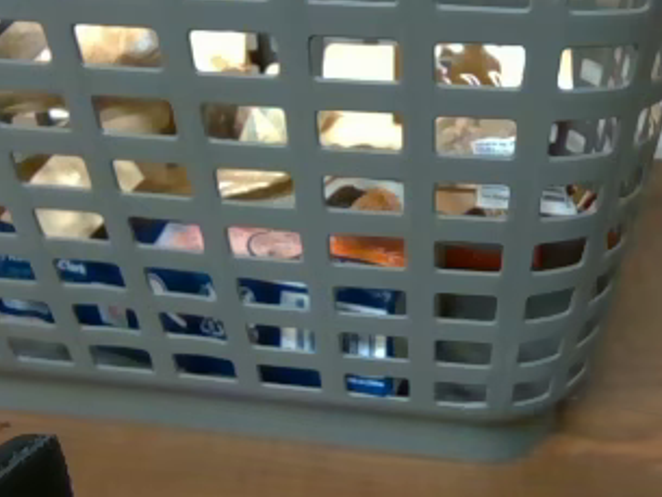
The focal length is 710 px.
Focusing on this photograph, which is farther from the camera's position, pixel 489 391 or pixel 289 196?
pixel 489 391

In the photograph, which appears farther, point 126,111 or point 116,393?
point 116,393

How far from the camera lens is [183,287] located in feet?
0.935

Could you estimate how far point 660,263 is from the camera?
43.3 cm

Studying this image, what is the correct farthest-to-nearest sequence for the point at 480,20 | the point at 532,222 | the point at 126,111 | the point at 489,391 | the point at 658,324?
1. the point at 658,324
2. the point at 489,391
3. the point at 126,111
4. the point at 532,222
5. the point at 480,20

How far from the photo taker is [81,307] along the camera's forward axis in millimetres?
307

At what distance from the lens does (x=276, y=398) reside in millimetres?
305

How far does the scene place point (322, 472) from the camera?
0.313m

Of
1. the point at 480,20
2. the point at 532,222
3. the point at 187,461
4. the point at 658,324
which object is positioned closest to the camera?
the point at 480,20

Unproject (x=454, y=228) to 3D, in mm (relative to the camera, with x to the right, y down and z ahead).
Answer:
(41, -6, 228)

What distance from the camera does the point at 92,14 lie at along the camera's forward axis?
21.5 cm

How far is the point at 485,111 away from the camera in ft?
0.658

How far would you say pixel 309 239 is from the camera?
0.809 feet

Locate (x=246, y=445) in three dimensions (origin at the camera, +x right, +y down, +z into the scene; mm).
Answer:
(-37, 89, 331)

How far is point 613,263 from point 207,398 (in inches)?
7.22

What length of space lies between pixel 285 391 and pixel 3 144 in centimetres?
13.7

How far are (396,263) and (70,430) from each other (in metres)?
0.182

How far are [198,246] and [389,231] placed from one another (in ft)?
0.254

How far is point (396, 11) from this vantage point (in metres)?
0.191

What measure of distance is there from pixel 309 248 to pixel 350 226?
0.061 ft

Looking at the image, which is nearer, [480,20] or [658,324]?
[480,20]

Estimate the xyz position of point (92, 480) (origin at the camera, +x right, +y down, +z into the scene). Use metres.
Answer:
(-0.099, 0.098, 0.321)

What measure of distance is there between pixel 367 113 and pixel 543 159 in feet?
0.193
